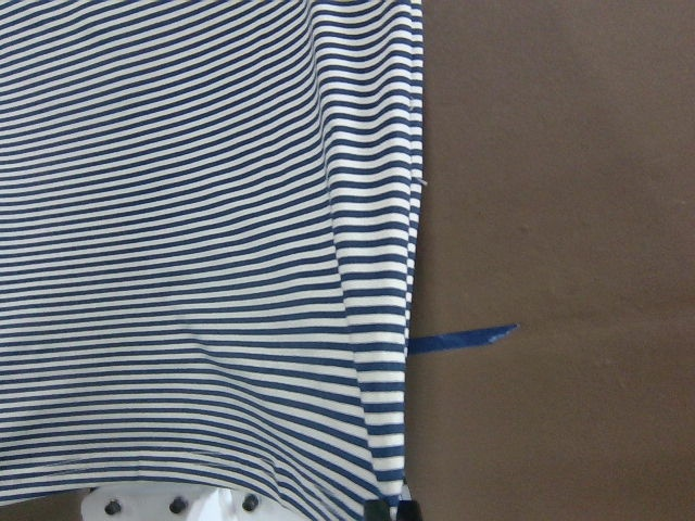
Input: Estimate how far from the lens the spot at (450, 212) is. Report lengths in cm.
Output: 26.9 centimeters
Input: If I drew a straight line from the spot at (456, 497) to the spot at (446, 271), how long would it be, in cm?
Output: 11.3 centimeters
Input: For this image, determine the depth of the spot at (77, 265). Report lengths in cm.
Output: 30.2 centimeters
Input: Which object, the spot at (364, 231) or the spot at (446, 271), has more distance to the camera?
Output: The spot at (446, 271)
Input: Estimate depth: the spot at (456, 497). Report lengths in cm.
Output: 24.9 centimeters
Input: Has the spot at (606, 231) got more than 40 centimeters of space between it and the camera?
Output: Nope
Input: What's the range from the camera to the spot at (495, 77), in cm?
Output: 26.5 centimeters
